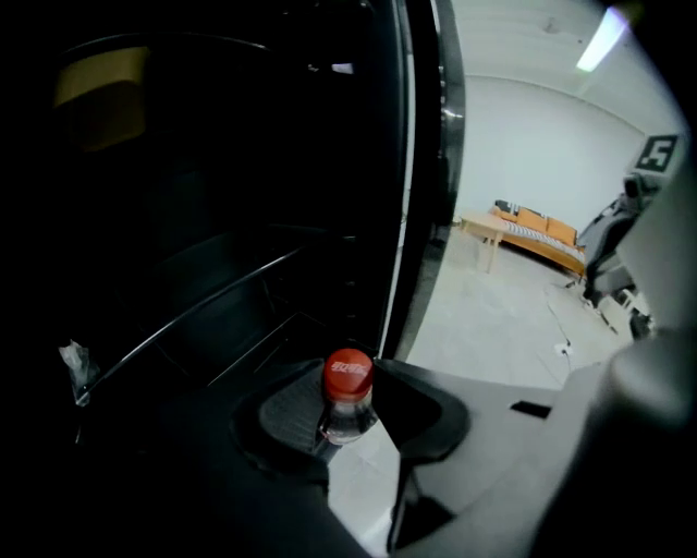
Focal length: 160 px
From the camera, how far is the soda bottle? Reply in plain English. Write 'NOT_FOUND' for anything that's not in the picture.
About 8.5cm.
